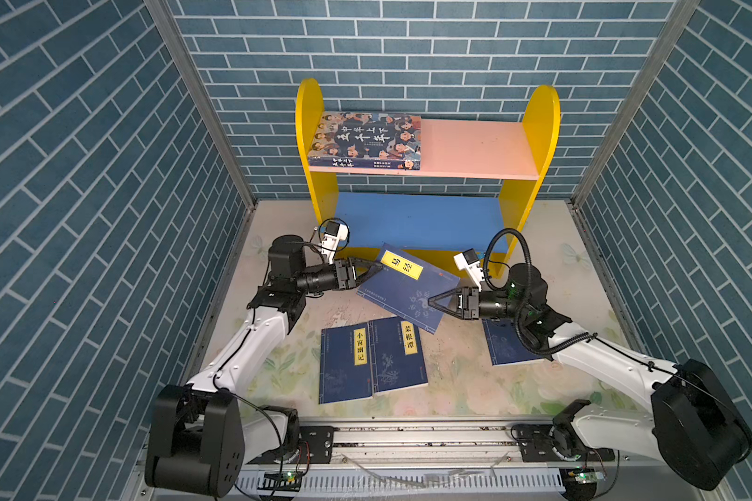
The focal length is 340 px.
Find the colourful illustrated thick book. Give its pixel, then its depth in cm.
(338, 140), 75.7 cm
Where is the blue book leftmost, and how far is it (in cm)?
(345, 369), 85.2 cm
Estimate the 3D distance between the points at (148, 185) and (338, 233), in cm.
44.5
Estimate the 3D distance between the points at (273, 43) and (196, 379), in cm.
79.5
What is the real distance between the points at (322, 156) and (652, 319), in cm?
93.6
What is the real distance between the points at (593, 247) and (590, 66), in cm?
57.9
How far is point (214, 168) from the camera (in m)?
1.072
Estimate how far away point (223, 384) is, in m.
0.438
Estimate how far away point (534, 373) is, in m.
0.854
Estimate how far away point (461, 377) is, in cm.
85.3
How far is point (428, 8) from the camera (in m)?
0.810
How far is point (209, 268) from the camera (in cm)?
101.9
